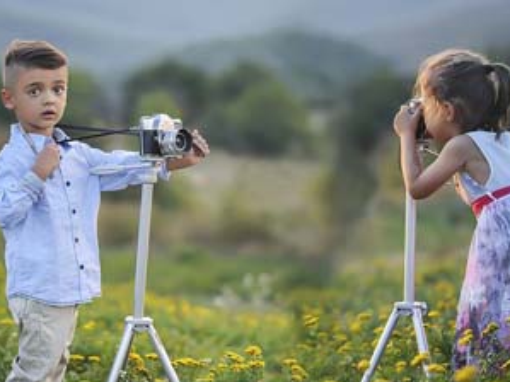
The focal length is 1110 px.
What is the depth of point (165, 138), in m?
4.172
